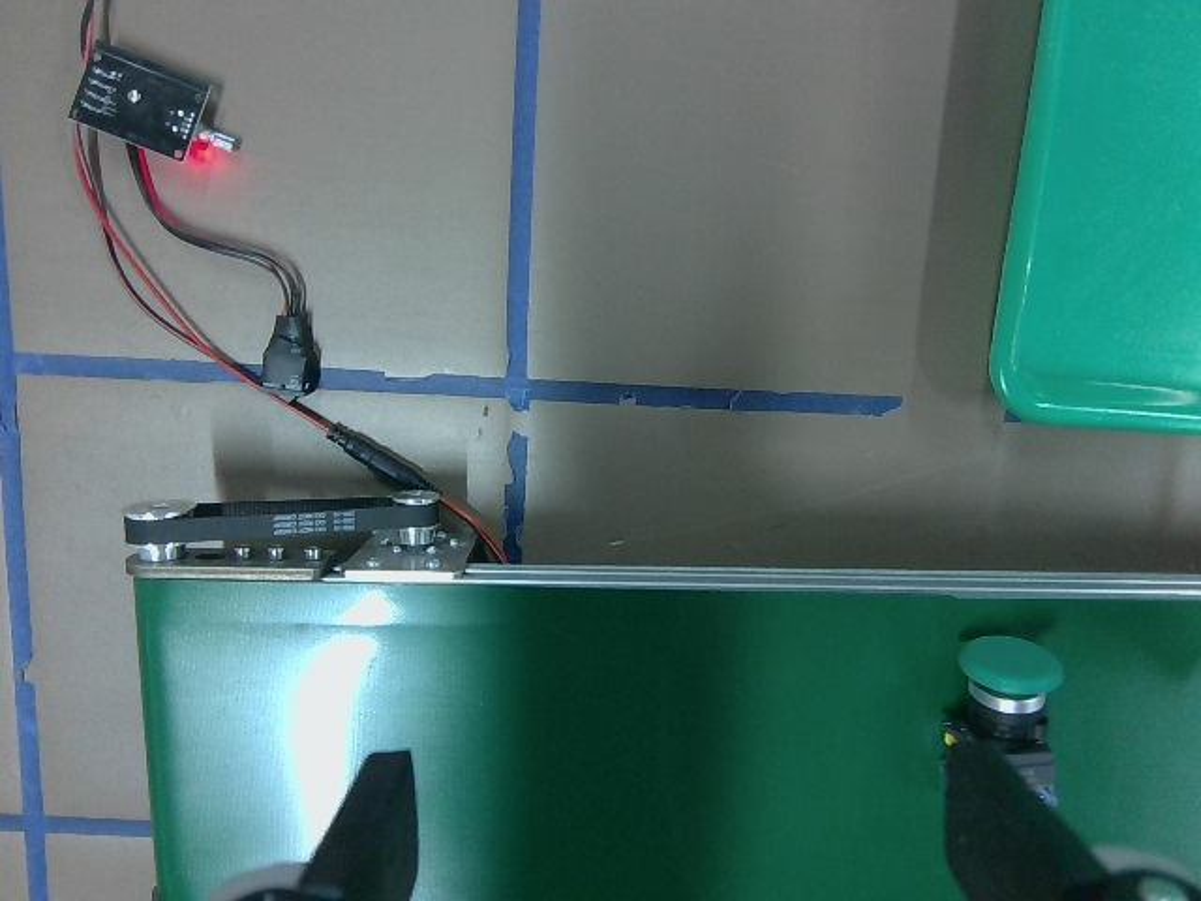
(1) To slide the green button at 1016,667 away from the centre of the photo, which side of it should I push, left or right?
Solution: left
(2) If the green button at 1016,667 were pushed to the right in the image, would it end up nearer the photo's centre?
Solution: no
